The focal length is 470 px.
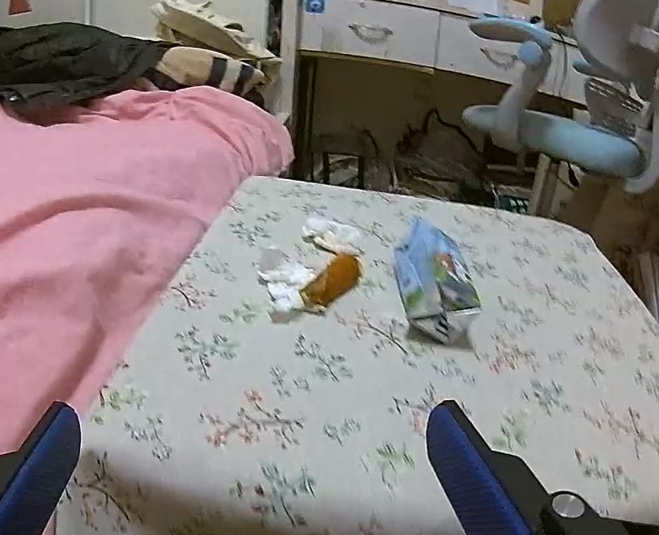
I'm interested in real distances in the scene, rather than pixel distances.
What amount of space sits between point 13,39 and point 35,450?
1258 millimetres

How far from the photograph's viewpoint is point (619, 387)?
0.329 meters

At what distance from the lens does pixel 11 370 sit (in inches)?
8.60

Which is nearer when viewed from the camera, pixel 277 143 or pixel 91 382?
pixel 91 382

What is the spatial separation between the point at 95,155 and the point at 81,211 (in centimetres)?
15.5

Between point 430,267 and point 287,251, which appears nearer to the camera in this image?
point 430,267

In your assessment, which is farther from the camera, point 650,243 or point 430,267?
point 650,243

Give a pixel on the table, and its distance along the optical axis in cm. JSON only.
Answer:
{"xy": [331, 440], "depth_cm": 25.5}

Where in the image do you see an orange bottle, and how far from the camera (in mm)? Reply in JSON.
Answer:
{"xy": [332, 280], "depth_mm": 396}

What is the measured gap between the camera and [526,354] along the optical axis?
36.0 centimetres

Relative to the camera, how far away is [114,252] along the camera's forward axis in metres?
0.341

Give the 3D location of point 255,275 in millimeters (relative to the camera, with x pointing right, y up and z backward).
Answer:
(-65, -7, -413)

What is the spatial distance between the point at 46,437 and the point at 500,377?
1.031ft

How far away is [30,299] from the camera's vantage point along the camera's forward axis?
0.258 meters

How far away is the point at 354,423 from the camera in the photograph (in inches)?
10.65

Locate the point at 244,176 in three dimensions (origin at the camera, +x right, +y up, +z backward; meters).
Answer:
(-0.123, 0.135, -0.675)

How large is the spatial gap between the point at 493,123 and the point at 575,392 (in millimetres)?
686

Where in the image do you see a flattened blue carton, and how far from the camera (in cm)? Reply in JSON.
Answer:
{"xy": [434, 280], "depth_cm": 35.0}

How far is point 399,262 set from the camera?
435mm

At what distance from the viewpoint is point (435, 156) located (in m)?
1.787
